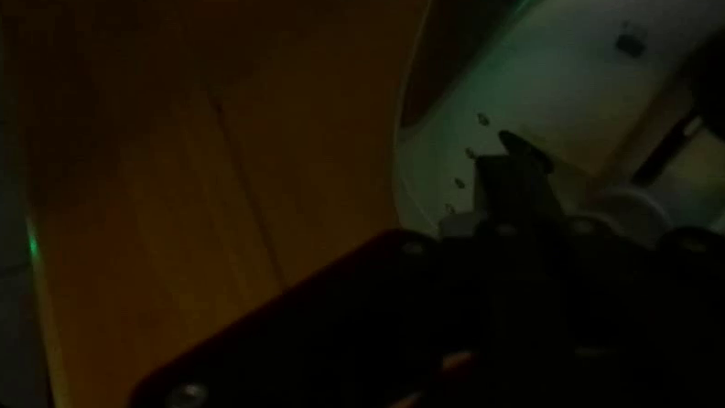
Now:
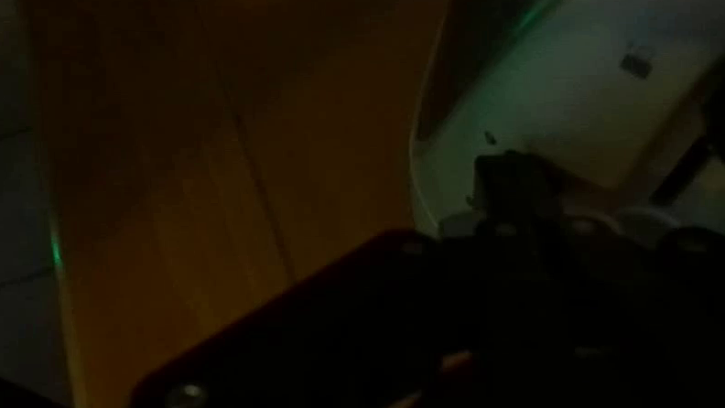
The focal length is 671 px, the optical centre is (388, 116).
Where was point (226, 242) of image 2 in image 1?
[208, 230]
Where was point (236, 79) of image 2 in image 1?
[216, 69]
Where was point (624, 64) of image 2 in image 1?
[619, 44]
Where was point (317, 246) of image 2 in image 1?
[299, 234]
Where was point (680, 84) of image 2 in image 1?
[670, 63]
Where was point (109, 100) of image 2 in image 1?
[86, 88]
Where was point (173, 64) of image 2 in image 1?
[152, 53]
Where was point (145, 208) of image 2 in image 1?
[124, 195]
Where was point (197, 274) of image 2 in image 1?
[179, 261]
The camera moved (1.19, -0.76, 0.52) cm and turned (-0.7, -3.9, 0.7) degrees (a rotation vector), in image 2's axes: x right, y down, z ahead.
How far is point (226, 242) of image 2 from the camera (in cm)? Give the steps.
Same point in image 1: (208, 230)
Lens distortion: small
Corrected for the turn = (208, 230) rotated by (0.7, 3.9, -0.7) degrees = (258, 222)
Shift in x = 258 - 226 = 32 px
Pixels from centre = 258 - 388 = -130 px
Depth = (focal length · move right - pixels from centre · move ahead) / shift = (671 · 1.19 - (-130) · 0.52) / 32 = (798.49 - (-67.6)) / 32 = 866.09 / 32 = 27.1 cm
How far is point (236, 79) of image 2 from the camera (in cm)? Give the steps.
Same point in image 1: (216, 69)
Lens distortion: small
Corrected for the turn = (216, 69) rotated by (0.7, 3.9, -0.7) degrees = (263, 63)
Shift in x = 263 - 236 = 27 px
Pixels from centre = 263 - 388 = -125 px
Depth = (focal length · move right - pixels from centre · move ahead) / shift = (671 · 1.19 - (-125) · 0.52) / 27 = (798.49 - (-65)) / 27 = 863.49 / 27 = 32.0 cm
